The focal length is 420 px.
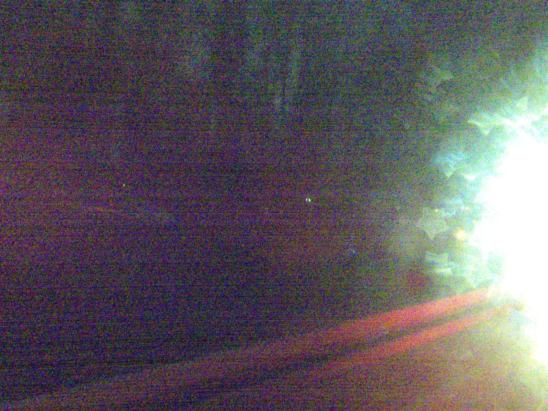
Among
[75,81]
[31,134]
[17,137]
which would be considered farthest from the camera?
[17,137]

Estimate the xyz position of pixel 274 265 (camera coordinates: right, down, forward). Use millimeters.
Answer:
(7, 740, 5386)

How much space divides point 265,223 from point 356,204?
178cm

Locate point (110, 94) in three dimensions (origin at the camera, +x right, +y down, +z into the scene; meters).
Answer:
(-2.15, -1.41, 5.70)

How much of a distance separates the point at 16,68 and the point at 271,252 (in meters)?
3.10

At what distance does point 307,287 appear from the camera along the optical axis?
996 inches

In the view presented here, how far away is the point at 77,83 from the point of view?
4.18 m

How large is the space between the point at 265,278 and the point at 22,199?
17.8 meters

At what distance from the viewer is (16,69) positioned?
3.88 meters

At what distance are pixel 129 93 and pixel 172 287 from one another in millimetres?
13908

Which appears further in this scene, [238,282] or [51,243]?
[238,282]

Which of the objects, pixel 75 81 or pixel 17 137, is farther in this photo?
pixel 17 137

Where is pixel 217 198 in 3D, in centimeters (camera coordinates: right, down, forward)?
(-72, -8, 543)

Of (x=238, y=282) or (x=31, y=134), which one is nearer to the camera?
(x=31, y=134)

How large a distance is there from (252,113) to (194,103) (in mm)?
1495

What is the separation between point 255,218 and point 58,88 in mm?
2721

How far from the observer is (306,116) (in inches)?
255

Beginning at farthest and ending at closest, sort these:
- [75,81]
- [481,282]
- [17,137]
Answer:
[481,282] > [17,137] > [75,81]

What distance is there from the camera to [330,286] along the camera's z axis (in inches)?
994

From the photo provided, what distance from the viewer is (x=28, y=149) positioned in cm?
442

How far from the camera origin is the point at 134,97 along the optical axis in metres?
5.13

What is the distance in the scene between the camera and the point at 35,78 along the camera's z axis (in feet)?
15.5

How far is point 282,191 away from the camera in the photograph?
6.03 metres
